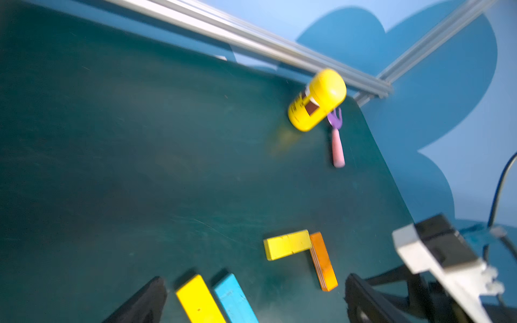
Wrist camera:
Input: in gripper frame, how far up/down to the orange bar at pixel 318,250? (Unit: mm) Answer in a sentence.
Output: The gripper's vertical error to the orange bar at pixel 318,250, expressed in its own frame, is 166 millimetres down.
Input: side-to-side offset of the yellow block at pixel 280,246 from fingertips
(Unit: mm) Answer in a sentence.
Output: The side offset from the fingertips to the yellow block at pixel 280,246 works out to 39 millimetres to the right.
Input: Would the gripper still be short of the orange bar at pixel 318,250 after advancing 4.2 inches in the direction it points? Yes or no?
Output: Yes
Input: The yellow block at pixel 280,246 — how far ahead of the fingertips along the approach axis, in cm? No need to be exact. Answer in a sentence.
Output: The approach depth from the fingertips to the yellow block at pixel 280,246 is about 14 centimetres.
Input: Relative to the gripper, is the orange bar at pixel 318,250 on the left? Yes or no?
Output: No
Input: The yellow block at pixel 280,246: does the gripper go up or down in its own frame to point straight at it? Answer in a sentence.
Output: For pointing at the yellow block at pixel 280,246, the required vertical shift in gripper coordinates is down.
